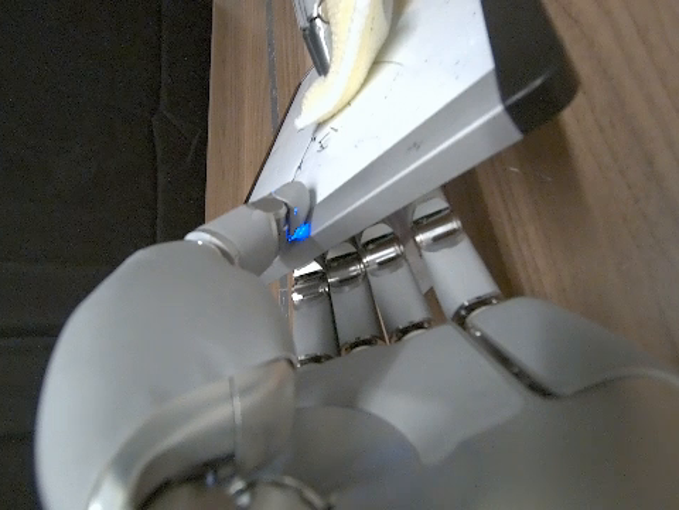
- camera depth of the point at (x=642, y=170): 15.3 cm
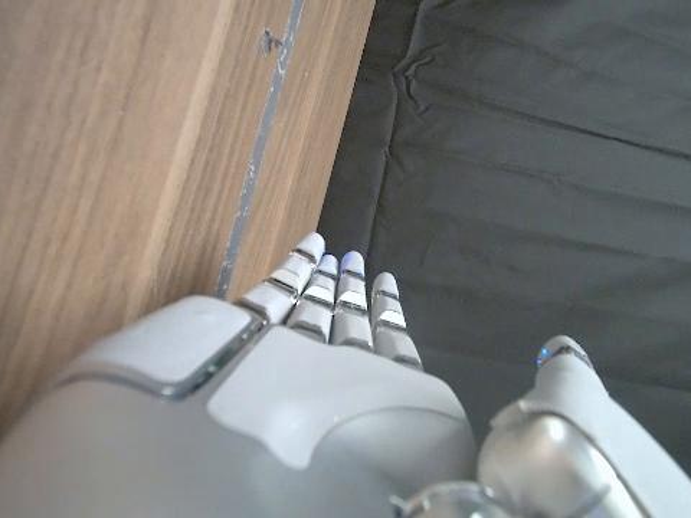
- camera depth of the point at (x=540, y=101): 50.3 cm
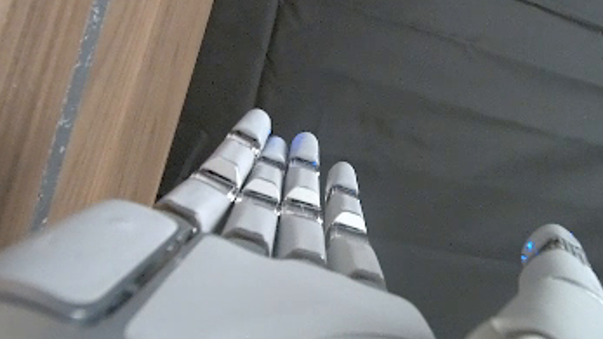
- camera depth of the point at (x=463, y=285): 58.1 cm
